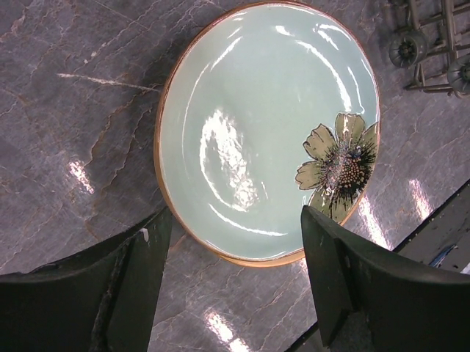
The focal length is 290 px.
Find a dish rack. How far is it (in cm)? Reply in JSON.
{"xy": [410, 49], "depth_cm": 26.1}
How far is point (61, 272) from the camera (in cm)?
6.9
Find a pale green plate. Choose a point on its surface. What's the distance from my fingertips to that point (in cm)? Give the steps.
Where the fingertips would meet: at (236, 213), depth ≈ 14.9 cm
Pale green plate: at (269, 113), depth ≈ 23.3 cm
Ahead = object depth − fingertip depth = 23.3 − 14.9 = 8.4 cm
Right of the fingertips ≈ 2.6 cm
Down from the fingertips ≈ -7.0 cm
Total distance = √(ahead² + right² + down²) = √(8.4² + 2.6² + (-7.0)²) = 11.2 cm
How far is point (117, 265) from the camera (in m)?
0.084
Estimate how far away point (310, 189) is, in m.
0.260
